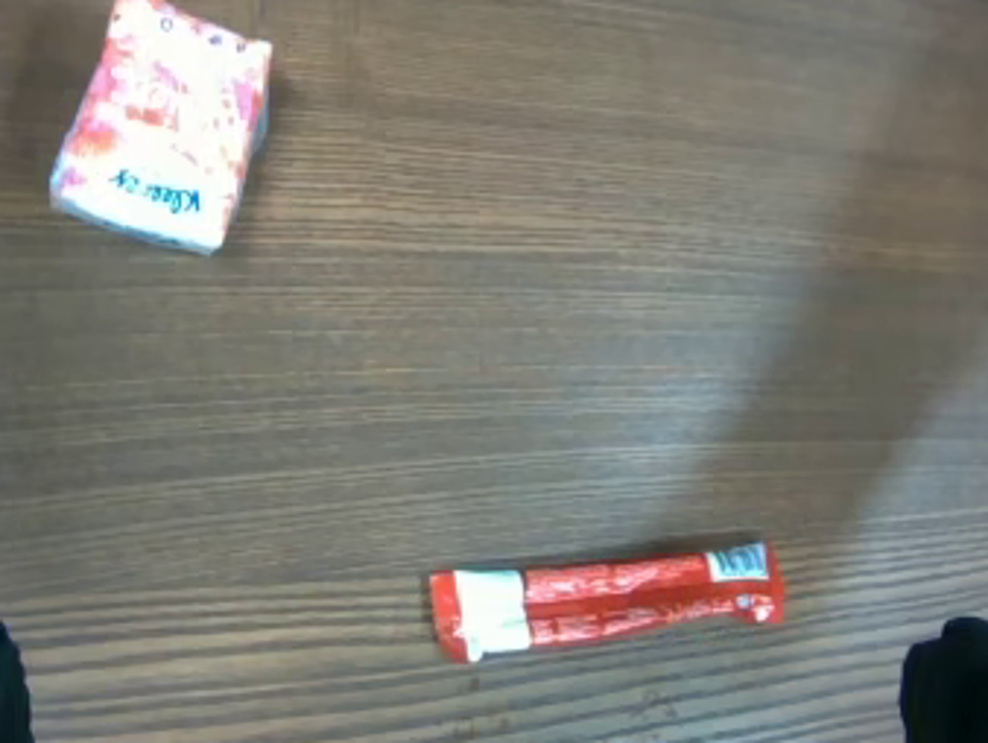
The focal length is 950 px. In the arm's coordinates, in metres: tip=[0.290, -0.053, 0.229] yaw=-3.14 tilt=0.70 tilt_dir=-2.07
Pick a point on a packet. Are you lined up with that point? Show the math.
Packet: pixel (586, 604)
Spot straight below the gripper: (204, 527)
Error right in the picture: about 0.141 m
Error up in the picture: about -0.029 m
Picture right, in the arm's axes = (cos(yaw), sin(yaw)) = (cos(-3.14), sin(-3.14)) = (-1.000, -0.002)
Picture up, in the arm's axes = (-sin(yaw), cos(yaw)) = (0.002, -1.000)
Move = error right * picture right + error up * picture up = 0.141 * (-1.000, -0.002) + (-0.029) * (0.002, -1.000) = (-0.141, 0.029) m
Goal = tip + move = (0.290, -0.053) + (-0.141, 0.029) = (0.149, -0.024) m
Length of the move = sqrt((-0.141)^2 + 0.029^2) = 0.144 m
Lined up (within 0.02 m)? 0.144 >= 0.02, so no
